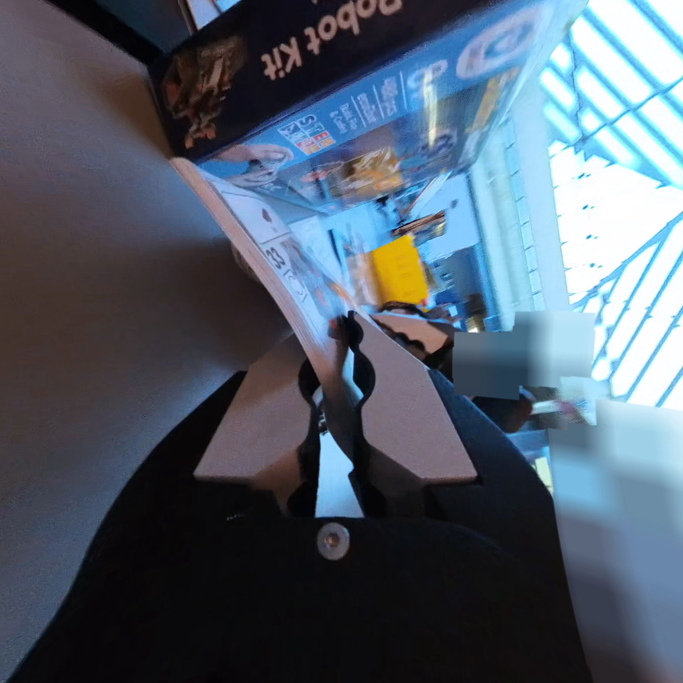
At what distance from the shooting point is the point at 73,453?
0.103m

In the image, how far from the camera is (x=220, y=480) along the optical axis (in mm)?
64

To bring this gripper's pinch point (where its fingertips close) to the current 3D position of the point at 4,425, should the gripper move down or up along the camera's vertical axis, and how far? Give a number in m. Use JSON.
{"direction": "down", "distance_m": 0.041}

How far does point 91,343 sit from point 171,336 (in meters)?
0.037

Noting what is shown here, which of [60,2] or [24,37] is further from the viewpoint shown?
[60,2]

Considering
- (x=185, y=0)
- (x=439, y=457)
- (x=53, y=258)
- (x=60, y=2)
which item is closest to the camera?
(x=439, y=457)

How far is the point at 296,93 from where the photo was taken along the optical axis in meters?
0.153

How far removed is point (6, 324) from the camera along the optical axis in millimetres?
95

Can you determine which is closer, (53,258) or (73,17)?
(53,258)

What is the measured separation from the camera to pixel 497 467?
0.066 m

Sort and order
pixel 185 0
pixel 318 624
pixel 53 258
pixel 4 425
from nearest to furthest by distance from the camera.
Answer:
1. pixel 318 624
2. pixel 4 425
3. pixel 53 258
4. pixel 185 0

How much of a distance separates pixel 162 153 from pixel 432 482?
0.222m

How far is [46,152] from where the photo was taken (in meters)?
0.115

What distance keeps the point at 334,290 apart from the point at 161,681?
126 mm

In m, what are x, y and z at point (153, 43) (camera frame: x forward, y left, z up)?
(0.187, 0.123, 0.195)

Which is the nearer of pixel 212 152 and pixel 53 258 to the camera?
pixel 53 258

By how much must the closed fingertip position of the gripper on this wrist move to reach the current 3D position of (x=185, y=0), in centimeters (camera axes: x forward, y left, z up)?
(7.9, 12.5, 26.1)

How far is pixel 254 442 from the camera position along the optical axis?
72mm

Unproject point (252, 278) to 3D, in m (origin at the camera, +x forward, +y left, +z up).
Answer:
(0.228, 0.071, 0.050)

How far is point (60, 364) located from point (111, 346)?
0.019 m

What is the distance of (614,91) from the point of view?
4.942m

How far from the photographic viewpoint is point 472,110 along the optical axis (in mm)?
217

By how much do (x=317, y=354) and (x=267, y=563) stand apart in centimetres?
6.1

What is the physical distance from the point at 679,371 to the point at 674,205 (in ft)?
9.393

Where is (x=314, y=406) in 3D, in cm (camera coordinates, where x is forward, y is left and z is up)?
(8.5, 0.8, -1.9)

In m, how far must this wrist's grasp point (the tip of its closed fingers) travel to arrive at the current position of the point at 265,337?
0.097

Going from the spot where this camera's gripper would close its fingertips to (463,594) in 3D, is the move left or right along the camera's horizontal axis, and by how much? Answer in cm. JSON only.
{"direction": "right", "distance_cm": 1.9}
